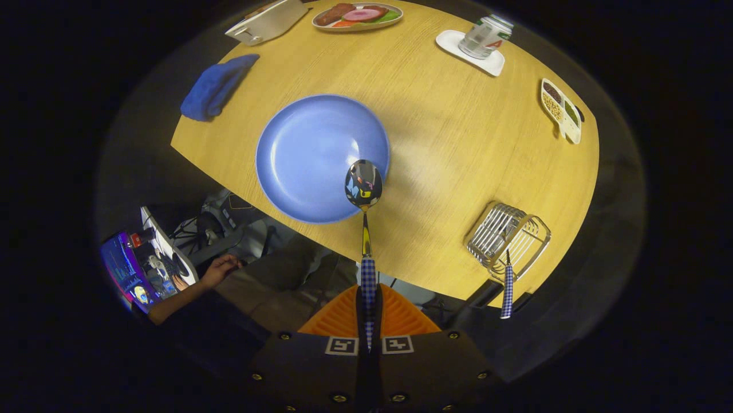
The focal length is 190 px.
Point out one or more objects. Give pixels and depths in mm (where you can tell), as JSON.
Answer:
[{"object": "divided snack tray", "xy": [560, 110]}, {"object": "blue plate", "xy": [310, 148], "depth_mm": 259}, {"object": "spoon", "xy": [363, 184]}, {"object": "white coaster", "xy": [450, 43]}, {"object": "blue cloth", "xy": [218, 85]}, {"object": "wire cutlery holder", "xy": [507, 235]}]

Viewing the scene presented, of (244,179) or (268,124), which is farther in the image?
(244,179)

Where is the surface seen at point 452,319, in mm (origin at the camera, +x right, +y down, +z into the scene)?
(532, 791, 962)

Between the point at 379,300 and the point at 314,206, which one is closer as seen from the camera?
the point at 379,300

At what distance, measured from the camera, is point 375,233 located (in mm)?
293

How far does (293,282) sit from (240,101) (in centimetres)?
50.7

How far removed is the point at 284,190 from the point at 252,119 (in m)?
0.182

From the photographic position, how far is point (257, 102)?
24.4 cm

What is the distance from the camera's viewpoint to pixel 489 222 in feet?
0.801

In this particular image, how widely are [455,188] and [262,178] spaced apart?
0.298 meters

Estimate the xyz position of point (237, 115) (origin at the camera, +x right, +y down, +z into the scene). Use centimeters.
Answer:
(-26.7, -22.7, 25.1)

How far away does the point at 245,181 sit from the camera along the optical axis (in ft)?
0.938

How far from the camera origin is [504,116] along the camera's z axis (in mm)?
219

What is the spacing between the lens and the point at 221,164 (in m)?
0.280

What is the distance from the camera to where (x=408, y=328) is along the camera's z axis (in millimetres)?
81

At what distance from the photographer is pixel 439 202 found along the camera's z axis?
27.2 cm

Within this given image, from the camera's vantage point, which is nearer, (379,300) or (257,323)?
(379,300)

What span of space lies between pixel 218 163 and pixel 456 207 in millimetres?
462
